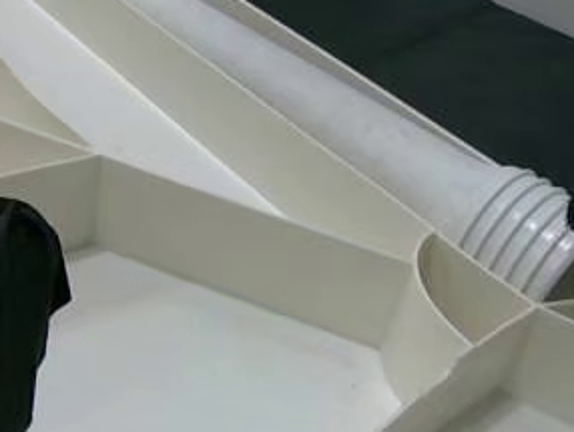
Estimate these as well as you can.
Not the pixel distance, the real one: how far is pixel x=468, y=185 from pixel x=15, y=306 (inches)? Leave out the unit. 8.1
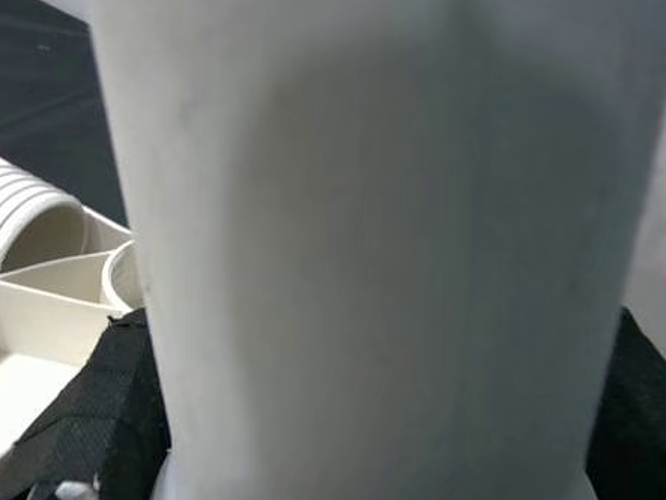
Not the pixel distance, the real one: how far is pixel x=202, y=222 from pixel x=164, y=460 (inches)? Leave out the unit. 1.3
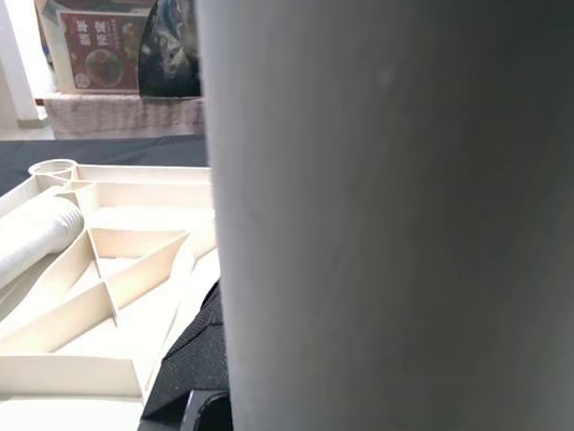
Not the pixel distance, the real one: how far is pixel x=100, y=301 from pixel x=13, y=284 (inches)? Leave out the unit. 3.1
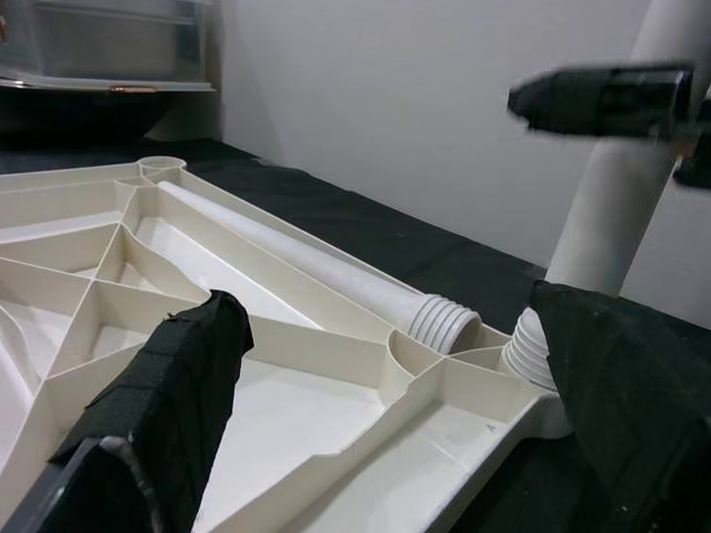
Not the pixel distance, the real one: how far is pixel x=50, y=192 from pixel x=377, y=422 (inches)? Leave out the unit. 15.0
